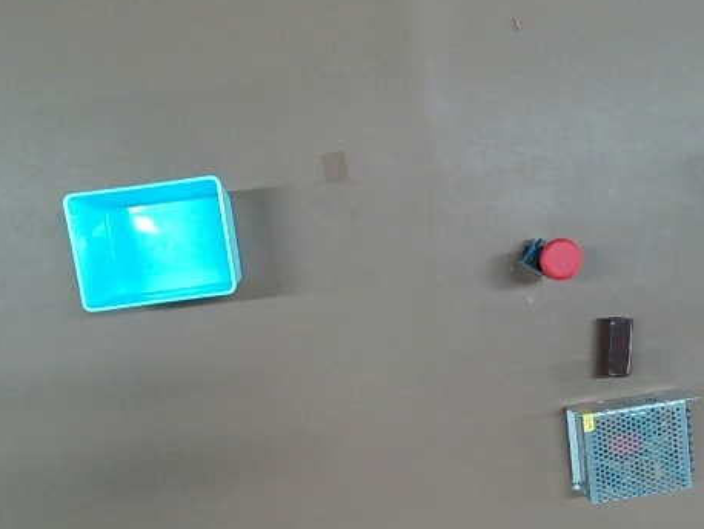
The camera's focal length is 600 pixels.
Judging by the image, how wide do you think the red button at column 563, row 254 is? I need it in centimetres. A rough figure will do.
about 4 centimetres
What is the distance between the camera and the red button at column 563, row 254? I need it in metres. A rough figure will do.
about 0.54 metres
